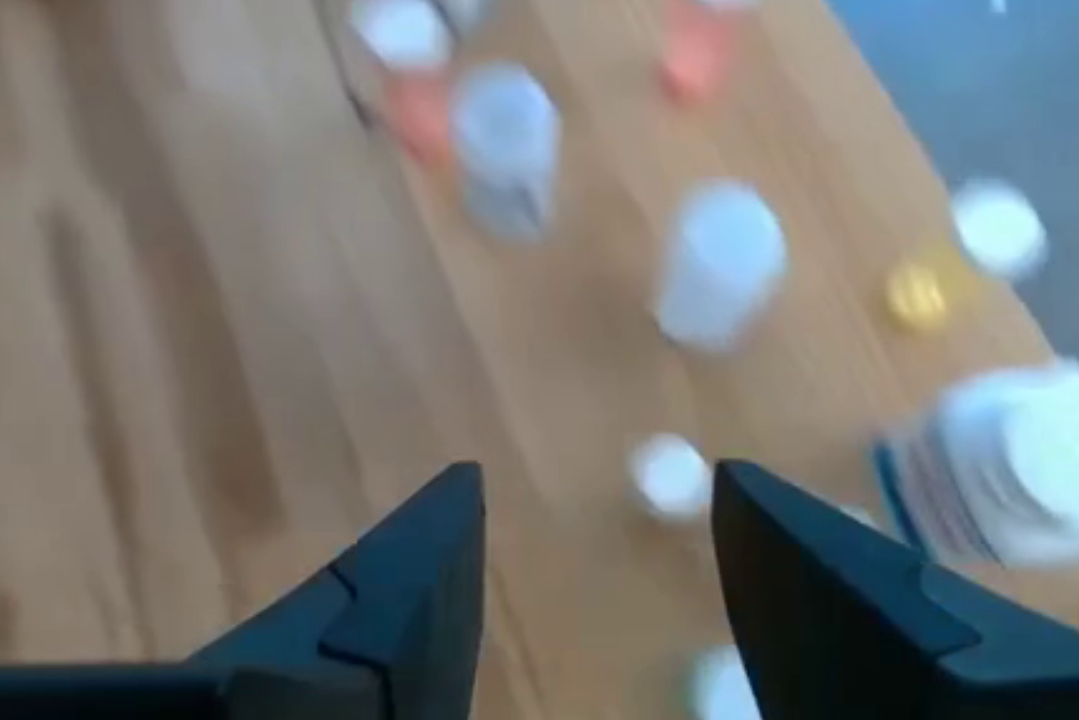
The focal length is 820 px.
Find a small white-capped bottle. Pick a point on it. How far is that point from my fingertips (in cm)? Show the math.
Where the fingertips would meet: at (614, 493), depth ≈ 10.9 cm
Small white-capped bottle: at (504, 114), depth ≈ 25.6 cm
Ahead = object depth - fingertip depth = 25.6 - 10.9 = 14.7 cm
Right of the fingertips ≈ -2.0 cm
Down from the fingertips ≈ -9.4 cm
Distance = sqrt(ahead^2 + right^2 + down^2) = sqrt(14.7^2 + (-2.0)^2 + (-9.4)^2) = 17.6 cm
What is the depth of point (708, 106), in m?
0.323
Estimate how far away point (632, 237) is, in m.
0.306
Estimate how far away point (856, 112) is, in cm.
32.3
